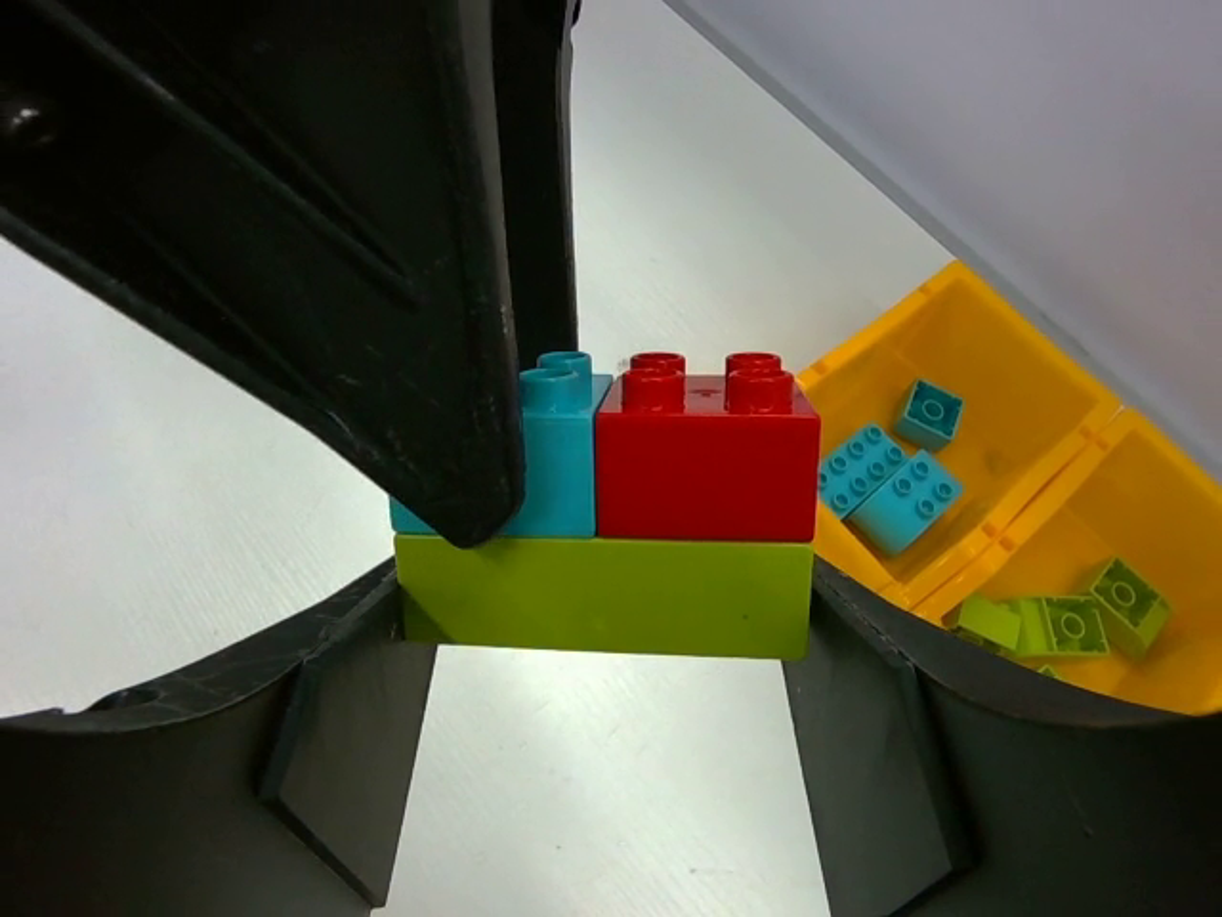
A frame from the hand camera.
Let me know the depth of the long lime green brick at (531, 593). In millimetres, please.
116 mm

Can you estimate how long the long lime green brick at (531, 593) is? In millimetres, please.
63 mm

